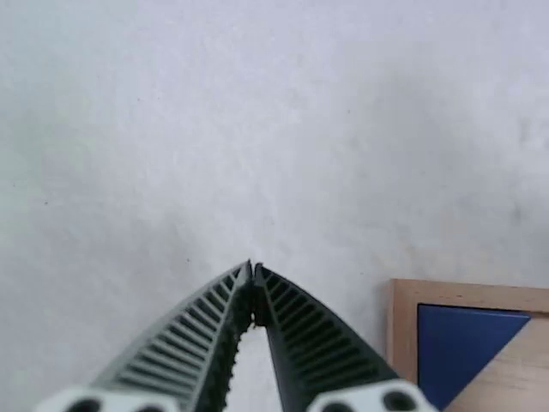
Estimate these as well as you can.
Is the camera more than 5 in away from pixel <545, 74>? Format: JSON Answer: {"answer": true}
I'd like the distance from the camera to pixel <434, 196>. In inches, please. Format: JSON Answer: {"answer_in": 6.5}
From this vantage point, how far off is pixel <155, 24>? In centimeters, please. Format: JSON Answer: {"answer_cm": 18.0}
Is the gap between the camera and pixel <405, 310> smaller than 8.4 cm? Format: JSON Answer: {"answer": false}
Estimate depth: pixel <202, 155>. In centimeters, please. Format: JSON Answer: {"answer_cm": 16.9}
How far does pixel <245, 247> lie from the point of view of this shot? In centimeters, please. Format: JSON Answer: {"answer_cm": 16.2}
